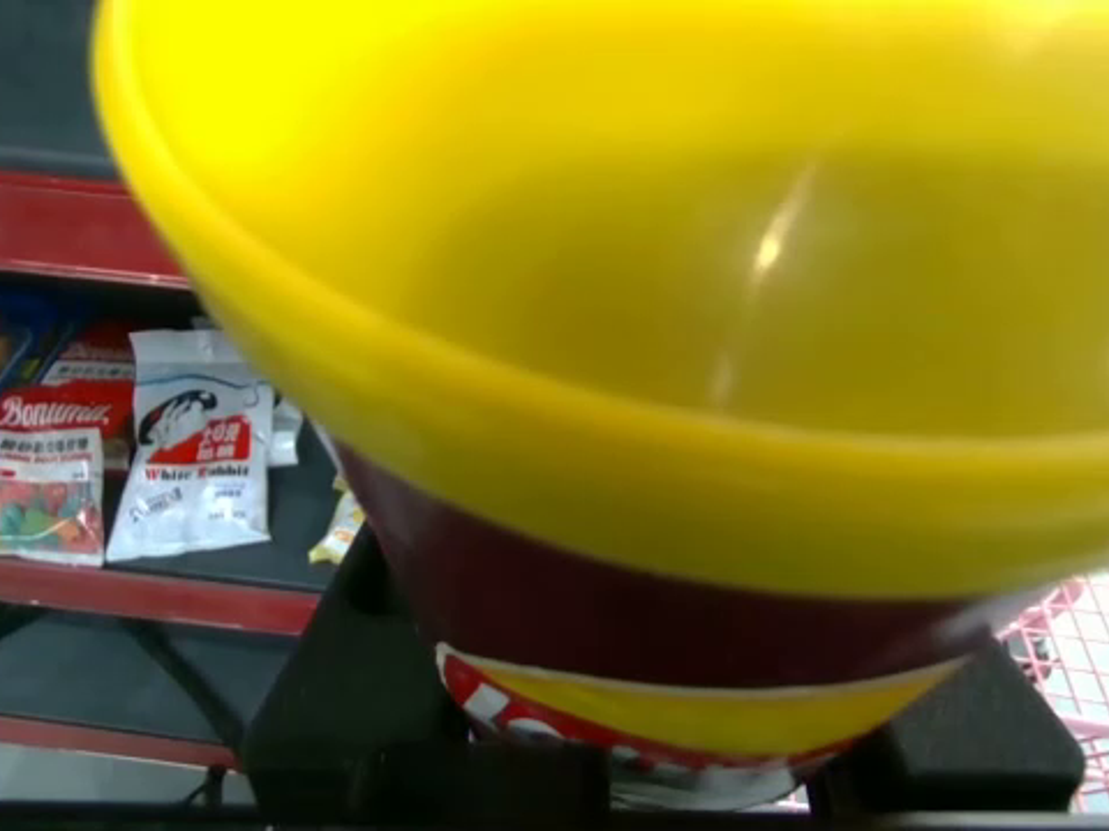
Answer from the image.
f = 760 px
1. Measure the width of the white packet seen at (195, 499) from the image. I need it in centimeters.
Approx. 11.4 cm.
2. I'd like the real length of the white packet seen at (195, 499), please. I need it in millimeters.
Approx. 207 mm.
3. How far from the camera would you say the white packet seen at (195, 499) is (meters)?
Approx. 0.659 m.
